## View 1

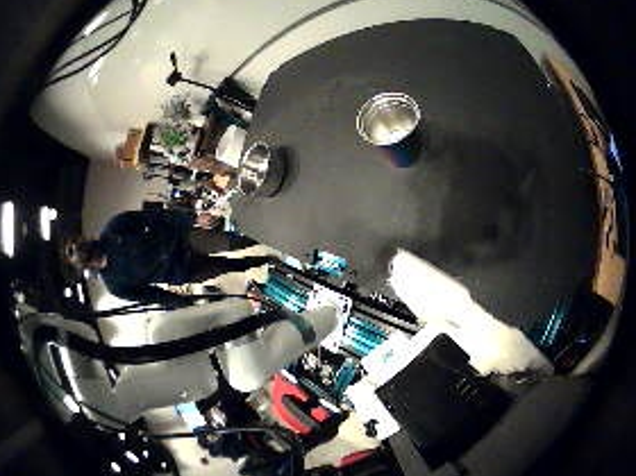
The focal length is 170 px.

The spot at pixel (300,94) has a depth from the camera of 54.1 cm.
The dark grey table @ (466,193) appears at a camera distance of 25.1 cm.
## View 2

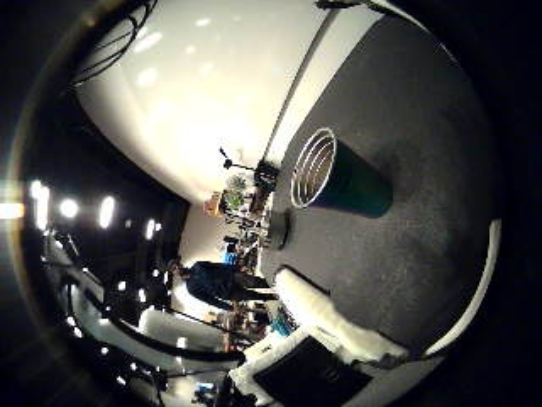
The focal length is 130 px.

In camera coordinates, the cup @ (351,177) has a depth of 10.8 cm.
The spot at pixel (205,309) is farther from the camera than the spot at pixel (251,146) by 305.9 cm.
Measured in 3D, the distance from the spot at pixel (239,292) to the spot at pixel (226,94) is 183.7 cm.
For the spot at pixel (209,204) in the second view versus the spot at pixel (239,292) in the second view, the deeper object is the spot at pixel (209,204) in the second view.
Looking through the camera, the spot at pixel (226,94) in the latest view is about 63.4 cm away.
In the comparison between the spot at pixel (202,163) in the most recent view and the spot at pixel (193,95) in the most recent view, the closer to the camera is the spot at pixel (193,95) in the most recent view.
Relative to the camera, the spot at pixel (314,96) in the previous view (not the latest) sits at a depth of 49.5 cm.
